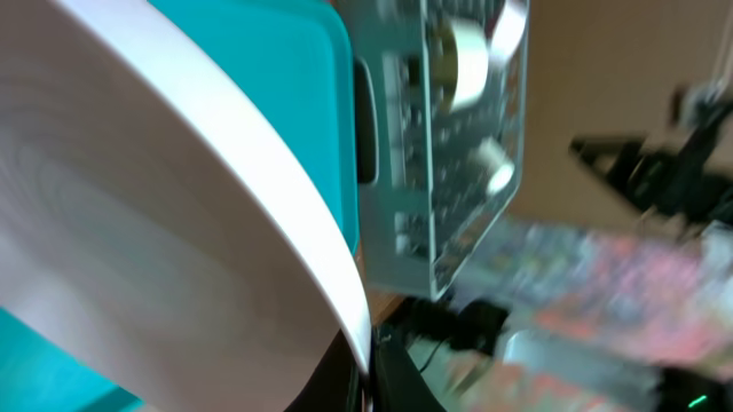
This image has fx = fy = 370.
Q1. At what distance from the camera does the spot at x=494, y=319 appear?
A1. approx. 22.2 in

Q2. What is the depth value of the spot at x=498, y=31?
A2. approx. 22.3 in

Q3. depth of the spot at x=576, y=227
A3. approx. 38.4 in

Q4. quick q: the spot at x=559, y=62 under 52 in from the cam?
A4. yes

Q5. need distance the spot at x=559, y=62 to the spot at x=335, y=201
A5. approx. 30.0 in

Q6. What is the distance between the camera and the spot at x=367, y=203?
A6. approx. 19.3 in

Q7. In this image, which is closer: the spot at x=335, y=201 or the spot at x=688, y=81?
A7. the spot at x=335, y=201

